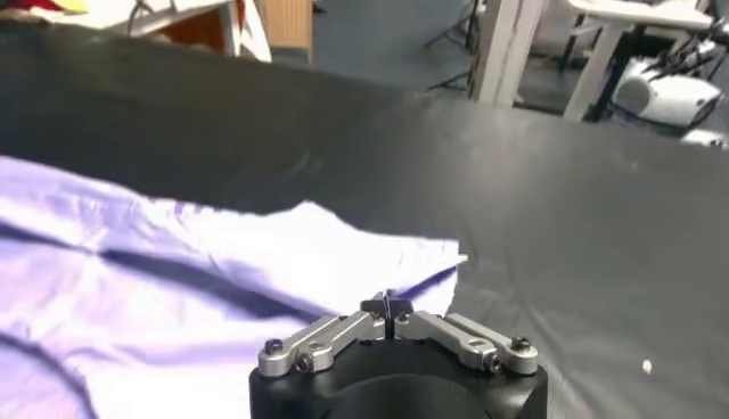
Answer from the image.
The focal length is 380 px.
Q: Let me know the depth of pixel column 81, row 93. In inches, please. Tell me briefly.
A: Along the camera's viewing axis, pixel column 81, row 93 is 19.0 in out.
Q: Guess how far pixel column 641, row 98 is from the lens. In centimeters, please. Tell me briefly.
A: From the lens, pixel column 641, row 98 is about 220.6 cm away.
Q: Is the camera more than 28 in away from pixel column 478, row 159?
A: No
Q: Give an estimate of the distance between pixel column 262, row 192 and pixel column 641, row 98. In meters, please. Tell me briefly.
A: The straight-line distance between pixel column 262, row 192 and pixel column 641, row 98 is 2.623 m.
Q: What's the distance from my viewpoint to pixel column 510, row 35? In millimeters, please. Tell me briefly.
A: Looking through the camera, pixel column 510, row 35 is about 1080 mm away.
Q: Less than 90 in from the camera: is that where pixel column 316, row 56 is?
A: No
